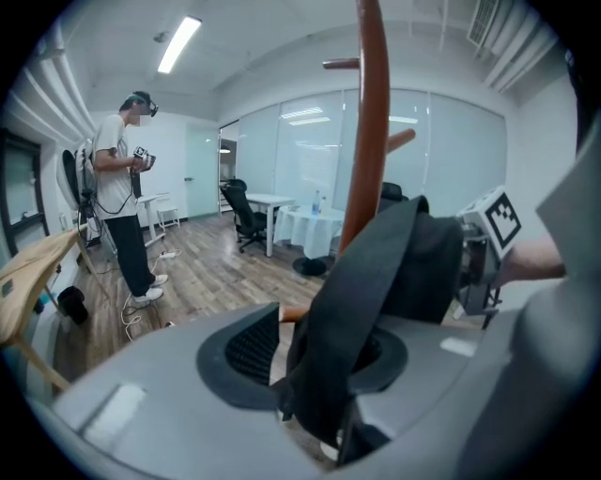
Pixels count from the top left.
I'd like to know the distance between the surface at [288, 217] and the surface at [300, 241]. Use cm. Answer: 25 centimetres
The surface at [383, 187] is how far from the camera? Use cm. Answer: 143 centimetres
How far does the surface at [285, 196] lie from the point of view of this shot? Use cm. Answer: 236 centimetres
